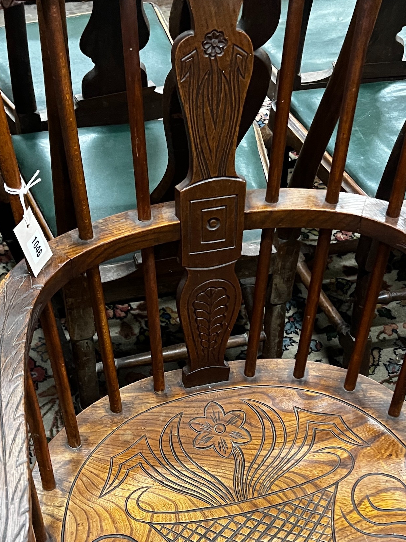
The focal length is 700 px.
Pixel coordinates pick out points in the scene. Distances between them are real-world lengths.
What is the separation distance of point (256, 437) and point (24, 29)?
870 millimetres

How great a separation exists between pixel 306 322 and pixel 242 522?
32cm

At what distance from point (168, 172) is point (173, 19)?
9.6 inches

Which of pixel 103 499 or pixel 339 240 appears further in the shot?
pixel 339 240

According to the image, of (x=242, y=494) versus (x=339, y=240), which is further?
(x=339, y=240)

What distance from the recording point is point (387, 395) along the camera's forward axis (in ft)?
3.70

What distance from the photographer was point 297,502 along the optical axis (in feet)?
3.22

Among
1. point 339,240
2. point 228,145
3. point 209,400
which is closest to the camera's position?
point 228,145

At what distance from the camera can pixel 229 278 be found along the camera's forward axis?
1034 millimetres

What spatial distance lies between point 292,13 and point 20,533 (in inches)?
25.7

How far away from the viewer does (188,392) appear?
1123 mm

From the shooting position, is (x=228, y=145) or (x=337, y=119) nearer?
(x=228, y=145)

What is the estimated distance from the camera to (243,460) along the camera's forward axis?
1.03 meters

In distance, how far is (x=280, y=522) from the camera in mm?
958

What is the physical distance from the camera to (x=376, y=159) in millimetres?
1476

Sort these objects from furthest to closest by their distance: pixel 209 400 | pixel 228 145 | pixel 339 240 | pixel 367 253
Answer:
pixel 339 240, pixel 367 253, pixel 209 400, pixel 228 145

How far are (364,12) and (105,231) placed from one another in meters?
0.42

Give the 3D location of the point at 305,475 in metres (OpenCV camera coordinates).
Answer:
(0.15, 0.30, 1.01)

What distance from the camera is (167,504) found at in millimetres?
969

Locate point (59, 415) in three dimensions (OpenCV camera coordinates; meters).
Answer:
(-0.34, 0.34, 1.66)

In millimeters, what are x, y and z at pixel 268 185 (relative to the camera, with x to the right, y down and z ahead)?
(92, -119, 981)

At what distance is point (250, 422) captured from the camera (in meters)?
1.08

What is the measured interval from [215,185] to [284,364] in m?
0.39
